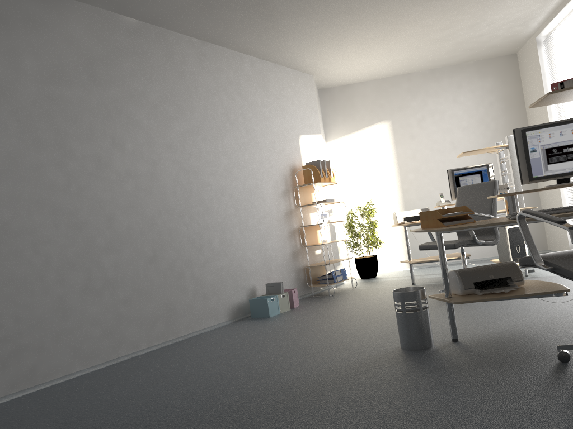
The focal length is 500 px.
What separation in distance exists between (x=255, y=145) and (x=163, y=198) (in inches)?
62.2

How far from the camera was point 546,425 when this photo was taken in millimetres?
1839

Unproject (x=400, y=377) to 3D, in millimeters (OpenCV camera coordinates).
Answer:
(600, 860, 2616)

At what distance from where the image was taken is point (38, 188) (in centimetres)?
365

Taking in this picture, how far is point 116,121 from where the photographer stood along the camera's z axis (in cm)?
428

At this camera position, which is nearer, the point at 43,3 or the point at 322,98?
the point at 43,3

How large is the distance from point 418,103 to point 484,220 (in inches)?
183

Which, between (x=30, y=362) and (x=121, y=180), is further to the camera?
(x=121, y=180)

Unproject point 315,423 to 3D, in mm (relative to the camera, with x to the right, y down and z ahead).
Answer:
(126, 913, 2162)

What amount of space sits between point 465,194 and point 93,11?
12.5 feet

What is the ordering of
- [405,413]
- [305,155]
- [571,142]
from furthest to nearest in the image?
[305,155], [571,142], [405,413]

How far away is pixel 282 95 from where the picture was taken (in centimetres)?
638

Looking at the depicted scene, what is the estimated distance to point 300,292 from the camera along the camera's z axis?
612 cm

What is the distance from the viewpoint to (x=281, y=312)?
5.20 m

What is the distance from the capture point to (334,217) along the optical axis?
24.1 ft

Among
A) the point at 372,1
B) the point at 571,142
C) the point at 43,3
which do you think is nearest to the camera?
the point at 571,142

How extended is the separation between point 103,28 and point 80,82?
0.59 m

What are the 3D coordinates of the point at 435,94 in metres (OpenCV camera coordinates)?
(2.28, -1.84, 7.57)

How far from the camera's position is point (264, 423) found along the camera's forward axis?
2.25 meters

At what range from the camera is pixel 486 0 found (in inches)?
209

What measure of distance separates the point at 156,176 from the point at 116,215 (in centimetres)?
59

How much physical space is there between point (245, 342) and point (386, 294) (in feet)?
6.75

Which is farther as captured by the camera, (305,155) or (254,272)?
(305,155)
